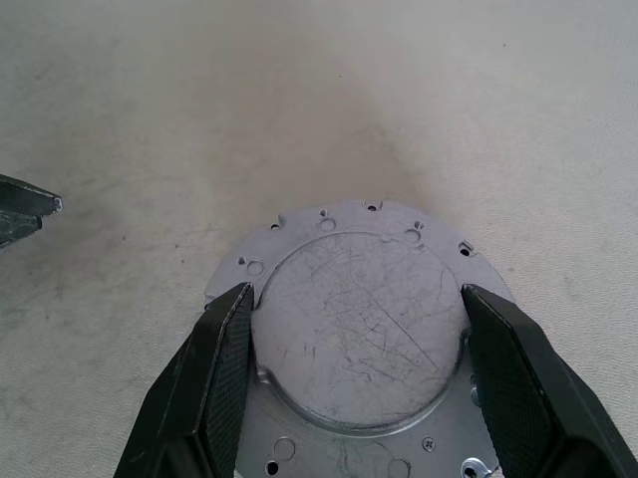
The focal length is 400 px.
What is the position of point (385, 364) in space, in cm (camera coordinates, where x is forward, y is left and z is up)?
(8.9, -1.6, -2.9)

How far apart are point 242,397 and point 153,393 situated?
0.024 meters

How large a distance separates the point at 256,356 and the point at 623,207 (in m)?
0.137

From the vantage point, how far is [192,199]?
0.524ft

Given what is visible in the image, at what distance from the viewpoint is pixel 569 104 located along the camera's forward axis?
17.0 centimetres

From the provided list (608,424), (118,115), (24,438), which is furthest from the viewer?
(118,115)

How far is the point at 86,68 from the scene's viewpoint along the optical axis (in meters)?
0.215

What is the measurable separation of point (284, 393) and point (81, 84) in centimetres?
20.6

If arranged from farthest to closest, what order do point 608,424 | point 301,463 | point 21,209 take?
1. point 21,209
2. point 301,463
3. point 608,424

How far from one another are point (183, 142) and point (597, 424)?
17.5 centimetres

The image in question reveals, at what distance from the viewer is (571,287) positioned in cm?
12.3

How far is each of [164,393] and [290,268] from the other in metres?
0.046

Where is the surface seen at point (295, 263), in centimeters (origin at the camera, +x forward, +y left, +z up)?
(10.5, 0.5, -0.7)

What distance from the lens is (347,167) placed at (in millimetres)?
162

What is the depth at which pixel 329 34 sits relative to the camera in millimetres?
215

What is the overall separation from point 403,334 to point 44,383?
0.347 ft

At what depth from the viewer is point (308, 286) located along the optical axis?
0.101m

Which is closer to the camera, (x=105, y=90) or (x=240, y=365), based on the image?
(x=240, y=365)

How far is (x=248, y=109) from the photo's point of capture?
0.189 m

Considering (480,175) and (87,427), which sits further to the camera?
(480,175)

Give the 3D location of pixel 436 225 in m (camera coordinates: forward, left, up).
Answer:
(0.113, -0.035, 0.004)

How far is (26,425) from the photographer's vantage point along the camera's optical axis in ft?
0.358

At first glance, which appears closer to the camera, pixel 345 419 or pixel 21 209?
pixel 345 419
